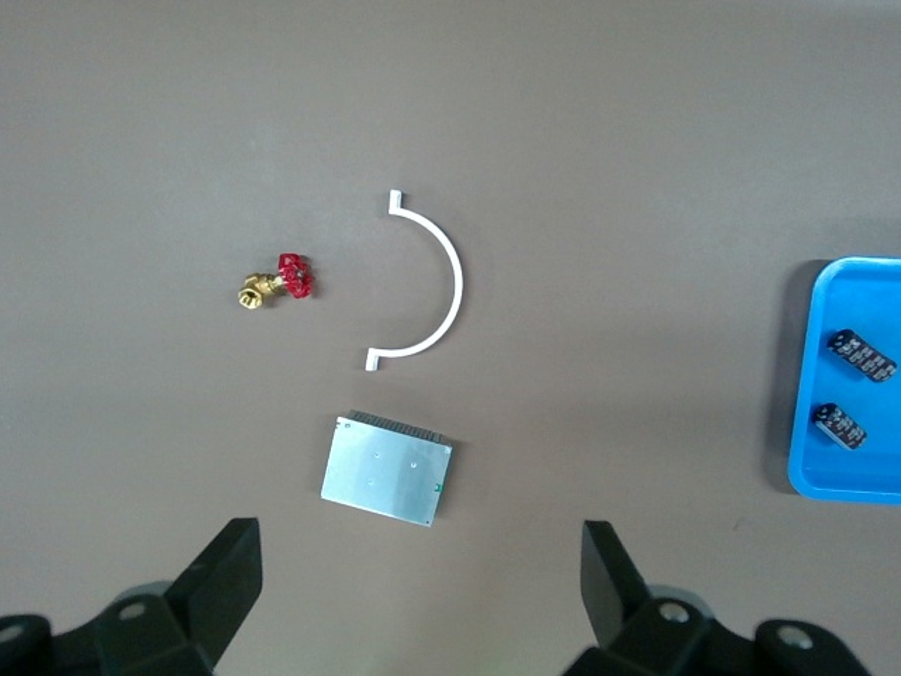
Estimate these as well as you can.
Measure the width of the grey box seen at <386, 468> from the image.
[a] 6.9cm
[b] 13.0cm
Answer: [b] 13.0cm
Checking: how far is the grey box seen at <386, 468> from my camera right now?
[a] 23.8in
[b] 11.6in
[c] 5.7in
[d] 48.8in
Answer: [a] 23.8in
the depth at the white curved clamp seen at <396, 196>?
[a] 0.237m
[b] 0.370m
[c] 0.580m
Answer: [c] 0.580m
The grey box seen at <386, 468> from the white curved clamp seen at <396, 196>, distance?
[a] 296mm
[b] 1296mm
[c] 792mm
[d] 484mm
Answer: [a] 296mm
